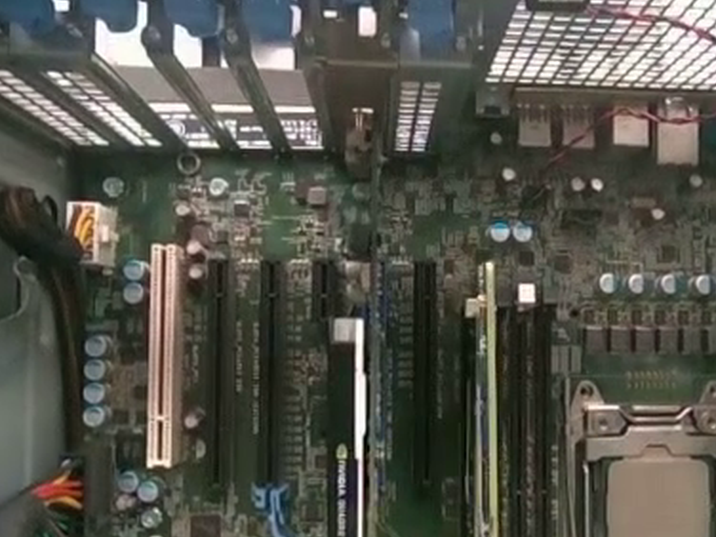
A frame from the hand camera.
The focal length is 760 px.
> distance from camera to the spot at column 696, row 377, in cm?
The camera is 30.3 cm from the spot at column 696, row 377.
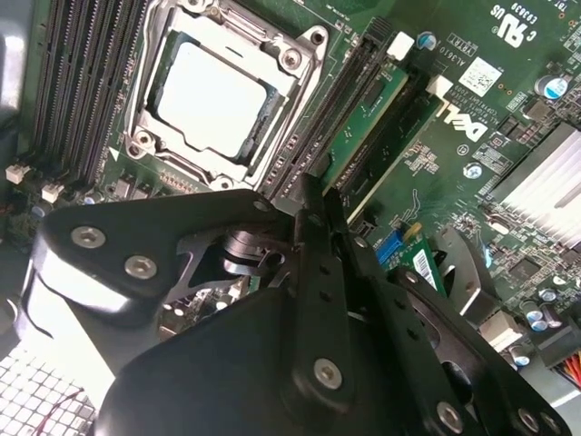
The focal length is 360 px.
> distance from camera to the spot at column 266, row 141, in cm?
The camera is 17.3 cm from the spot at column 266, row 141.
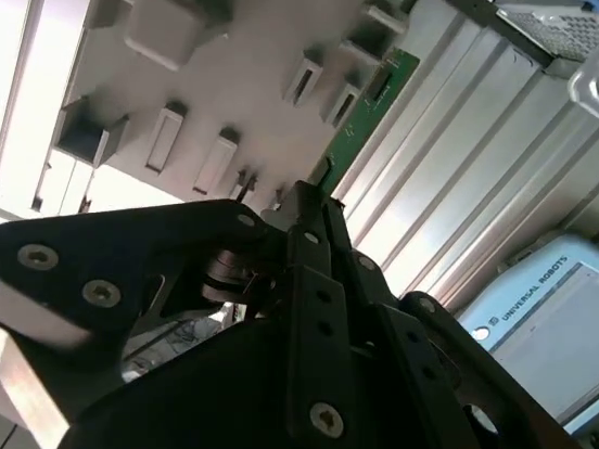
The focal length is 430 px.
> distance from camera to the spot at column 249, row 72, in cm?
The camera is 33.2 cm from the spot at column 249, row 72.
